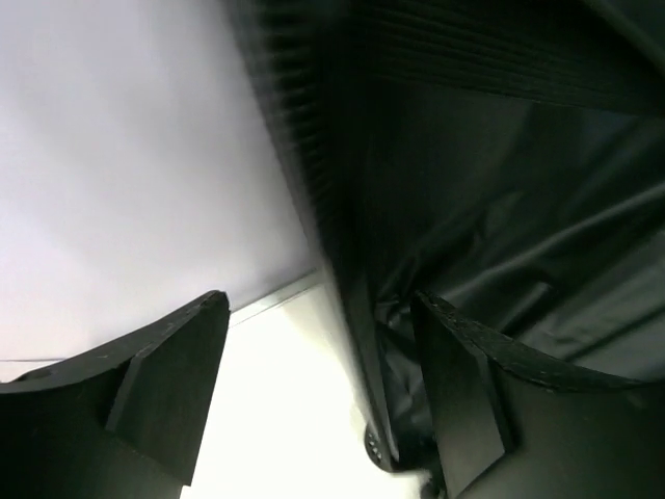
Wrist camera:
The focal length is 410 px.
(1) Need the camera-distance difference: the point at x=301, y=435 minus the point at x=224, y=176. I need it in millimetres. Number only.
Solution: 127
(2) Need the camera-distance difference: the point at x=448, y=468 minus the point at x=113, y=415. I need it in millimetres. Number only.
Solution: 33
(3) Next: the point at x=623, y=323 or the point at x=566, y=376, which is closer to the camera?
Solution: point at x=566, y=376
(4) Tell me if the point at x=456, y=396 is beyond 50 millimetres from the camera.
Solution: yep
(5) How far is it from the point at x=456, y=396 over to the point at x=448, y=468? I need it in millimetres. Number only.
Solution: 24
(6) distance from the point at x=224, y=176 to the point at x=301, y=435? I need it in millimetres. Number only.
Solution: 254
(7) What is the distance between the point at x=113, y=415 and the point at x=566, y=376, measured point to point? I need it in millimetres. Number only.
Solution: 83
